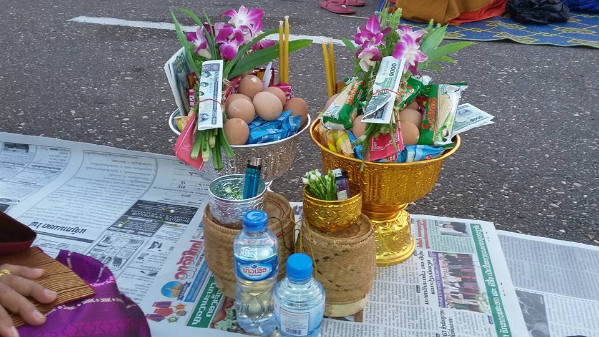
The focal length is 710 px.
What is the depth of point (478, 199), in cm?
161.7
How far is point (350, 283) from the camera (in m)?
1.148
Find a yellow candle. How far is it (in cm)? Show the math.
Position in the image: (286, 49)
Opposite edges: (286, 15), (286, 82)
Span in the image = 82 - 15 = 67 px
Real span ≈ 12.2 cm
Distance from the camera = focal length · real span / span in the image = 710 · 12.2 / 67 = 129.3 cm
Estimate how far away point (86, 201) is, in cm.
148.0
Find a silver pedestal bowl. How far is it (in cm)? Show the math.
Position in the image: (264, 151)
Opposite edges: (171, 128), (294, 157)
Span in the image = √((294 - 171)² + (157 - 128)²) = 126 px
Real span ≈ 23.0 cm
Distance from the camera = focal length · real span / span in the image = 710 · 23.0 / 126 = 129.6 cm
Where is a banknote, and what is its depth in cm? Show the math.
Position in the image: (210, 95)
Opposite edges: (208, 128), (212, 60)
Span in the image = √((212 - 208)² + (128 - 60)²) = 68 px
Real span ≈ 11.8 cm
Distance from the camera = focal length · real span / span in the image = 710 · 11.8 / 68 = 123.2 cm
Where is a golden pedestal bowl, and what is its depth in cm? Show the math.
Position in the image: (387, 195)
Opposite edges: (319, 118), (413, 248)
Span in the image = √((413 - 319)² + (248 - 118)²) = 160 px
Real span ≈ 28.2 cm
Distance from the camera = focal length · real span / span in the image = 710 · 28.2 / 160 = 125.1 cm
